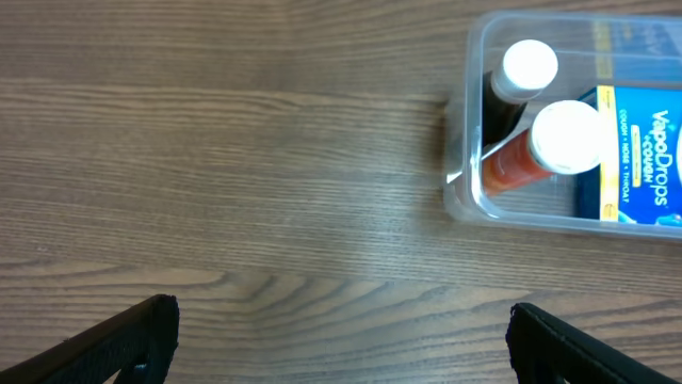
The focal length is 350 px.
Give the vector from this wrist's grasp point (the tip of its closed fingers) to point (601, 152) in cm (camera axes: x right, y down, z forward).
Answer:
(11.6, -5.2, 5.7)

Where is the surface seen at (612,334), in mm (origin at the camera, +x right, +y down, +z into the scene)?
(214, 112, 272)

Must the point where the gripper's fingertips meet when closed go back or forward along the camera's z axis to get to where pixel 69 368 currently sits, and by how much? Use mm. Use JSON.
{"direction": "back", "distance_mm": 36}

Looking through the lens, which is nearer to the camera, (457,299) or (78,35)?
(457,299)

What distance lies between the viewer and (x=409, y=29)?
318mm

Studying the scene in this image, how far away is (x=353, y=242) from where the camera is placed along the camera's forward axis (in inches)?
11.30

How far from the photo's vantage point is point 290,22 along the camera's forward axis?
0.322 m

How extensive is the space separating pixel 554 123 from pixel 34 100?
0.414 metres

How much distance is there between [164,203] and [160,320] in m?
0.235

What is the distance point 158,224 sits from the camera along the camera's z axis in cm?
29.3

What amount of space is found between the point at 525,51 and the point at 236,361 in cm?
29.3

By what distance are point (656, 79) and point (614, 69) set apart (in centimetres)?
4.1

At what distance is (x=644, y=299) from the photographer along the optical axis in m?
0.276

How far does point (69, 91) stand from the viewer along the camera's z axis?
315 millimetres

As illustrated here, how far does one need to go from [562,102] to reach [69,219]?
36.9 cm

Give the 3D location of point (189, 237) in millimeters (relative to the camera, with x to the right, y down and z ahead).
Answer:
(-129, 37, 291)

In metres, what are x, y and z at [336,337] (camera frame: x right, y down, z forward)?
(-0.005, 0.115, 0.275)

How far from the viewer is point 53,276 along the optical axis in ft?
0.943

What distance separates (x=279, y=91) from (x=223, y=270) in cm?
16.3

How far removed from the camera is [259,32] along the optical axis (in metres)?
0.321

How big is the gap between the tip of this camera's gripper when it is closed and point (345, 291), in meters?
0.191

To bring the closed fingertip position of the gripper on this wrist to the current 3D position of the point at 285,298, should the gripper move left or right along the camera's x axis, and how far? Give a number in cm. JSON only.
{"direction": "left", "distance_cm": 4.6}

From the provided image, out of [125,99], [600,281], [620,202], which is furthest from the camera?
[125,99]

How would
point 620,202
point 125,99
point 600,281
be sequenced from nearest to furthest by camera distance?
1. point 620,202
2. point 600,281
3. point 125,99

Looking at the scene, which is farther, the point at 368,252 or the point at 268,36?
the point at 268,36

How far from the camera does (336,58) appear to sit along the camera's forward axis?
1.033 feet

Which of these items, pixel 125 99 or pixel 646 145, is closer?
pixel 646 145
